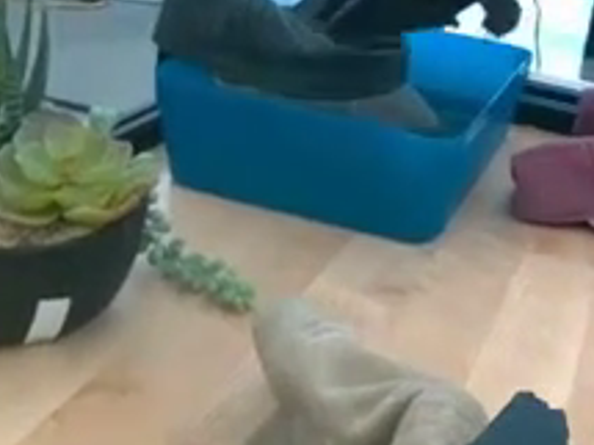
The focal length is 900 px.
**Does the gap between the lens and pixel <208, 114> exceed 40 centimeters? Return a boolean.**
True

